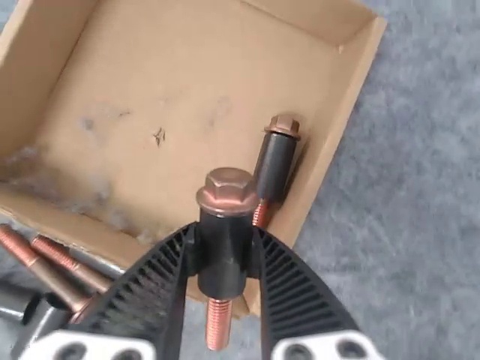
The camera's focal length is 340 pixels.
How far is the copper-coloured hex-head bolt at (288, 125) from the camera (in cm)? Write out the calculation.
Actual span ≈ 1.7 cm
Edges: (271, 121), (299, 128)
Span in pixels = √((299 - 271)² + (128 - 121)²) = 29 px
Depth = focal length · actual span / span in pixels = 340 · 1.7 / 29 = 19.9 cm
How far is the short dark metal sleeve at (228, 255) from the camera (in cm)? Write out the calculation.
Actual span ≈ 1.7 cm
Edges: (201, 254), (249, 257)
Span in pixels = √((249 - 201)² + (257 - 254)²) = 48 px
Depth = focal length · actual span / span in pixels = 340 · 1.7 / 48 = 12.0 cm
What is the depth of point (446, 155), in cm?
21.4
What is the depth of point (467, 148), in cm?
21.6
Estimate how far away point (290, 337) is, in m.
0.080
